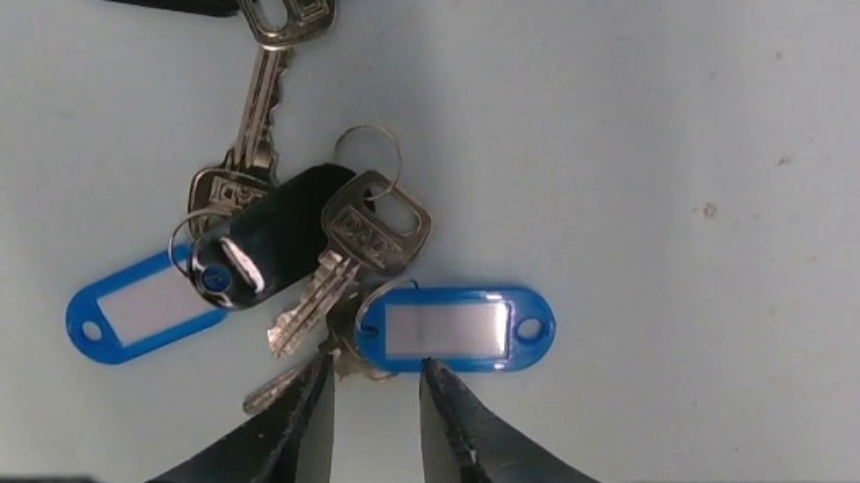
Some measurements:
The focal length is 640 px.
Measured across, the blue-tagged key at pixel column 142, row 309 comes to 23 millimeters.
